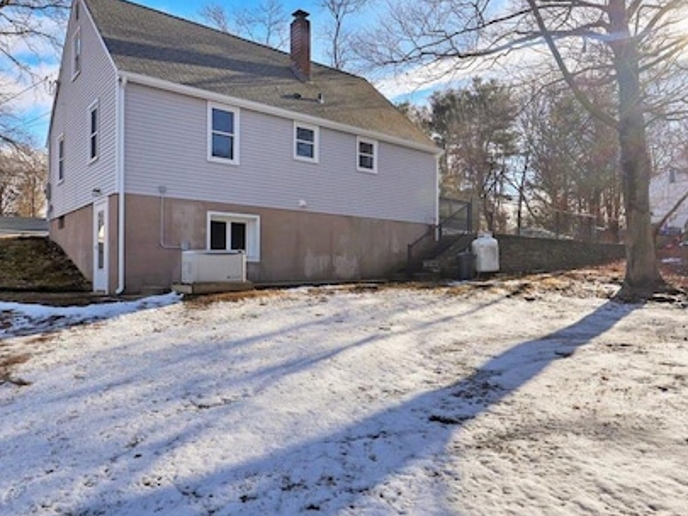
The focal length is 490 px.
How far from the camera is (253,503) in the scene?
7.77 feet

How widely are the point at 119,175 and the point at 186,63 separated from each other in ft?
13.0

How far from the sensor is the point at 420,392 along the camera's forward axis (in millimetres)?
3997

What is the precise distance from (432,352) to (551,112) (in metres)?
11.4

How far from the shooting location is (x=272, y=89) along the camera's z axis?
13.8 metres

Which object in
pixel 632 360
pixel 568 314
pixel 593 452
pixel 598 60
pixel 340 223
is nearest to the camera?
pixel 593 452

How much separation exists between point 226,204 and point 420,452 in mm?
9987

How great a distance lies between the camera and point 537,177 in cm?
2937

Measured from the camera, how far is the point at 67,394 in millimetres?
3948

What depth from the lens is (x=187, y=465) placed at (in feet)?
8.94

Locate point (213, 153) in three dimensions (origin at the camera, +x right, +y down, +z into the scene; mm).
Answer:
(-3254, -2566, 11880)

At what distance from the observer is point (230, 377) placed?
432cm

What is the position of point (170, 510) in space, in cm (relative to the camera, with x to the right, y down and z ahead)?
(-86, 125, 229)

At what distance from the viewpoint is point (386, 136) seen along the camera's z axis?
15.8 m

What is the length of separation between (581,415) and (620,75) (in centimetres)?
840

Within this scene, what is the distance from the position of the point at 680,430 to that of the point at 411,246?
526 inches

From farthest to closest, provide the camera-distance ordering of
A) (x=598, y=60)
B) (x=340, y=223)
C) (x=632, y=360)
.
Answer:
(x=340, y=223) > (x=598, y=60) > (x=632, y=360)

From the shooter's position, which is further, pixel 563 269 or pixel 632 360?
pixel 563 269

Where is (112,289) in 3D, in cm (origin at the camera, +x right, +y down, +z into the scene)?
(-509, 69, 1028)

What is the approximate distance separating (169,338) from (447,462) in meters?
4.11

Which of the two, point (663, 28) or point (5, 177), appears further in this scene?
point (5, 177)

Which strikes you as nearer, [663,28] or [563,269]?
[663,28]

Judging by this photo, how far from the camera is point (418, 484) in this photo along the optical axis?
2.54m
